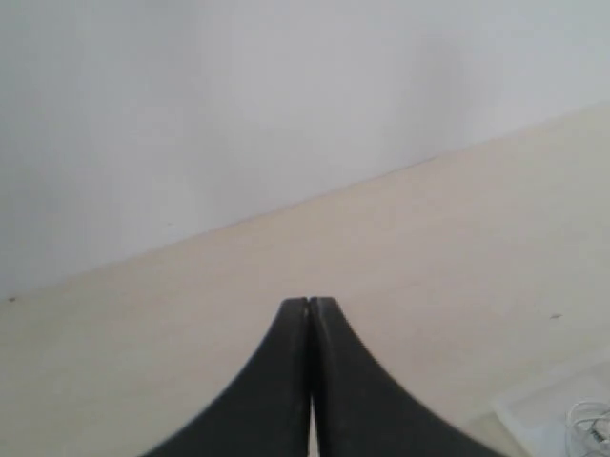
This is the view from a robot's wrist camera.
more distant: point (564, 273) or point (480, 130) = point (480, 130)
point (509, 375) depth value (mm) = 382
point (359, 393) compared to point (281, 288), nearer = point (359, 393)
deeper of point (606, 351) and point (20, 232) = point (20, 232)
